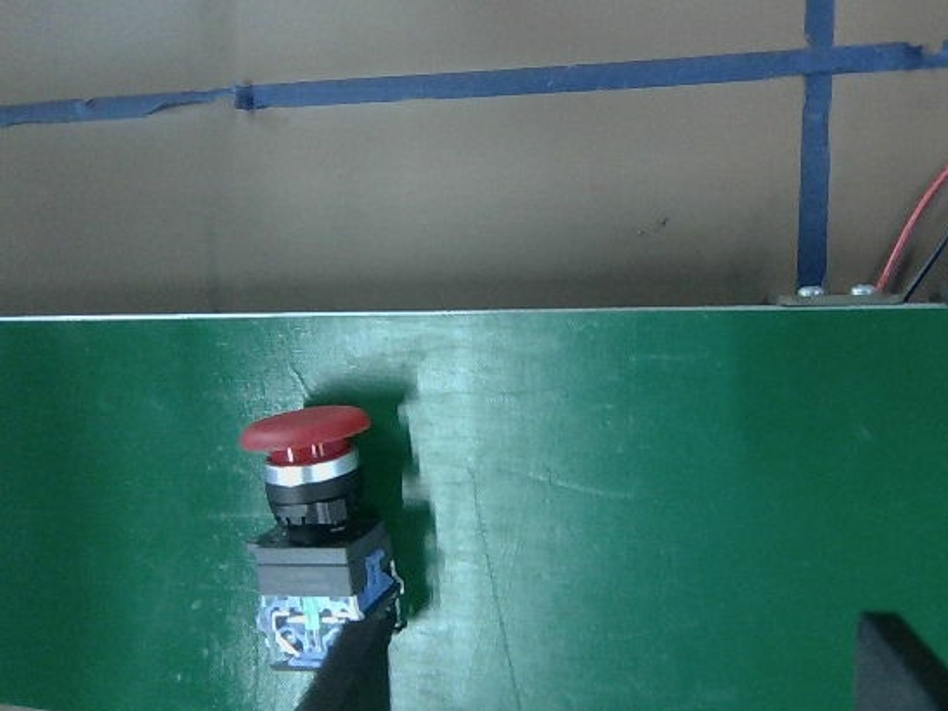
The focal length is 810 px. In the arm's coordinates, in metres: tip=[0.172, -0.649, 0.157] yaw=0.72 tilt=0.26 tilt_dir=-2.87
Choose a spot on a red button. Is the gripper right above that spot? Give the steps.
Red button: pixel (314, 434)
Going straight down, the gripper lands at: (667, 532)
Offset right in the image ≈ -0.108 m
Offset up in the image ≈ 0.031 m
Image right, in the arm's axes = (cos(yaw), sin(yaw)) = (cos(0.72), sin(0.72)) = (0.752, 0.659)
Image up, in the arm's axes = (-sin(yaw), cos(yaw)) = (-0.659, 0.752)
Move = offset right * image right + offset up * image up = -0.108 * (0.752, 0.659) + 0.031 * (-0.659, 0.752) = (-0.102, -0.048) m
Goal = tip + move = (0.172, -0.649) + (-0.102, -0.048) = (0.070, -0.697) m
Length of the move = sqrt((-0.102)^2 + (-0.048)^2) = 0.113 m
Lined up (within 0.02 m)? 0.113 >= 0.02, so no
